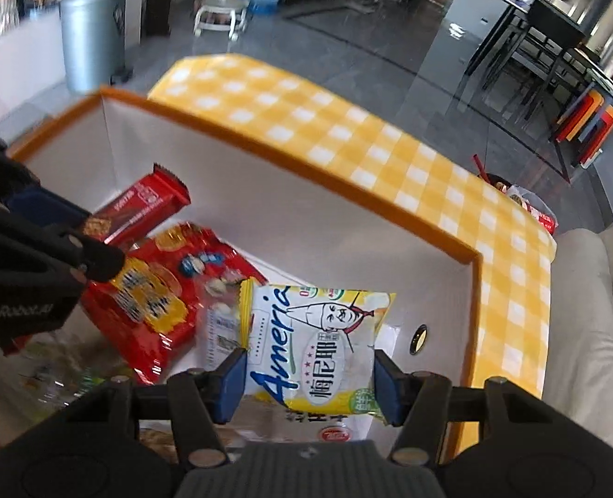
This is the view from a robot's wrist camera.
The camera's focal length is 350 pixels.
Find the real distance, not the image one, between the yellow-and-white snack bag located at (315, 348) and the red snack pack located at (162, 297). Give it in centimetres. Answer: 12.8 centimetres
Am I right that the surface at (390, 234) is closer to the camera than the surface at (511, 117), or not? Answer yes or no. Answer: yes
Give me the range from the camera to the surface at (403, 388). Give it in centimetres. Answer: 9.6 centimetres
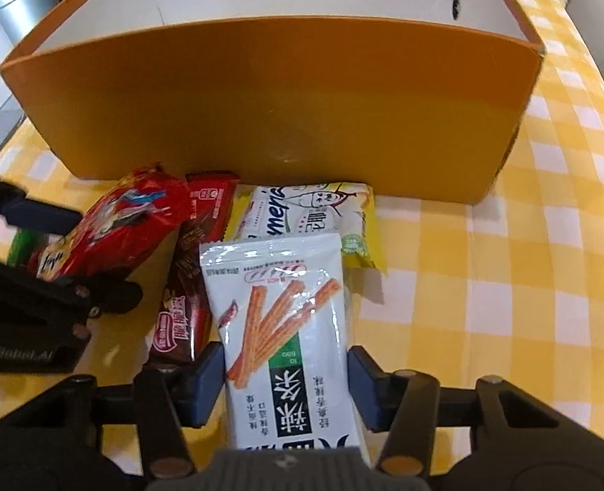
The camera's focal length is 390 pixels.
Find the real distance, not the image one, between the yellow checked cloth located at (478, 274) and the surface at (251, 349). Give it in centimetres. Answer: 13.4 centimetres
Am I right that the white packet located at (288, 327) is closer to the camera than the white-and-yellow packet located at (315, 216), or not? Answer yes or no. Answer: yes
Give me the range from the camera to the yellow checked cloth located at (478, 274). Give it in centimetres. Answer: 20.3 centimetres
